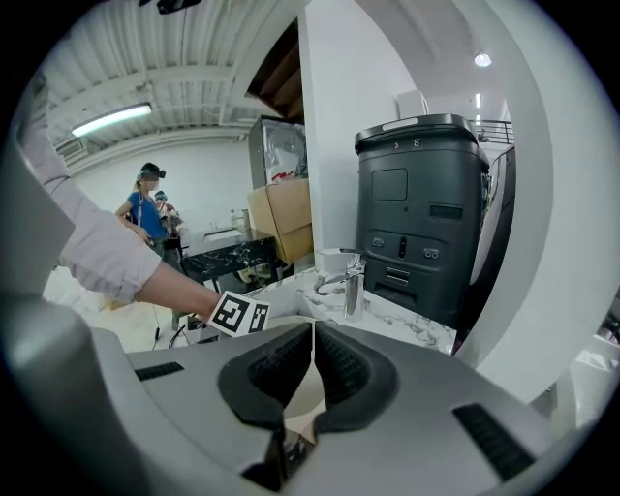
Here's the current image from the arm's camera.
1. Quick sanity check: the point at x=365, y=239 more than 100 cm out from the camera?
nope
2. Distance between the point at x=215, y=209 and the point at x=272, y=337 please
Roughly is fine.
332 cm
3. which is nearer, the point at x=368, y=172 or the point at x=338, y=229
the point at x=368, y=172
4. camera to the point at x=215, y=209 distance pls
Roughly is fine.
259 cm
